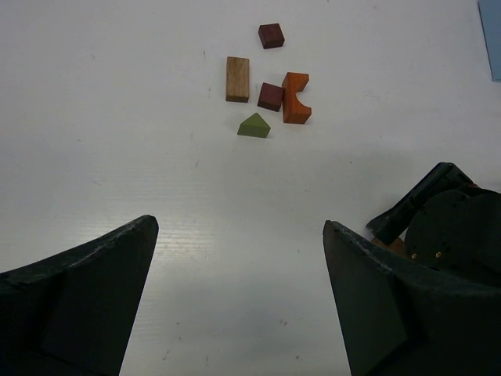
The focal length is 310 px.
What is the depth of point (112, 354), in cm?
10.6
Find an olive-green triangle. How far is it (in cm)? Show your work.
Position in the image: (254, 126)
Endpoints: (241, 123), (269, 126)
Size in the image = sqrt((269 - 241)^2 + (126 - 123)^2) = 28 px
True size: about 3.4 cm
Depth = focal length * true size / size in the image = 310 * 3.4 / 28 = 37.6 cm
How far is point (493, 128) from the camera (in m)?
0.474
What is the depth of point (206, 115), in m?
0.396
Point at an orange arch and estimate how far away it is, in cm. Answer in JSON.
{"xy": [293, 99], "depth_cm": 39.1}
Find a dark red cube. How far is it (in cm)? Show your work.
Position in the image: (271, 35)
Endpoints: (269, 24), (273, 48)
Size in the image = sqrt((273 - 269)^2 + (48 - 24)^2) = 24 px
True size: about 3.2 cm
Depth = focal length * true size / size in the image = 310 * 3.2 / 24 = 41.3 cm
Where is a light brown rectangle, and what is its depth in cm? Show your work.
Position in the image: (237, 79)
Endpoints: (226, 79), (249, 79)
Size in the image = 249 - 226 = 23 px
True size: about 3.0 cm
Depth = focal length * true size / size in the image = 310 * 3.0 / 23 = 40.4 cm
